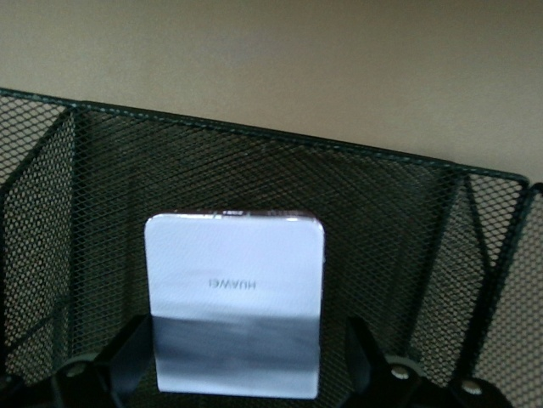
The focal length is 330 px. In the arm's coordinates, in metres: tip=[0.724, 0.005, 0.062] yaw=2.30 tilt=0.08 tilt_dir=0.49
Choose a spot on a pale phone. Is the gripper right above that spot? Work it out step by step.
Pale phone: pixel (235, 306)
Spot straight below the gripper: (252, 325)
Offset right in the image ≈ -0.004 m
Offset up in the image ≈ 0.025 m
Image right, in the arm's axes = (cos(yaw), sin(yaw)) = (cos(2.30), sin(2.30)) = (-0.666, 0.746)
Image up, in the arm's axes = (-sin(yaw), cos(yaw)) = (-0.746, -0.666)
Move = offset right · image right + offset up · image up = -0.004 · (-0.666, 0.746) + 0.025 · (-0.746, -0.666) = (-0.016, -0.020) m
Target = tip + move = (0.724, 0.005) + (-0.016, -0.020) = (0.708, -0.015) m
Length of the move = √((-0.016)² + (-0.020)²) = 0.026 m
Lined up (within 0.02 m)? 0.026 ≥ 0.02, so no
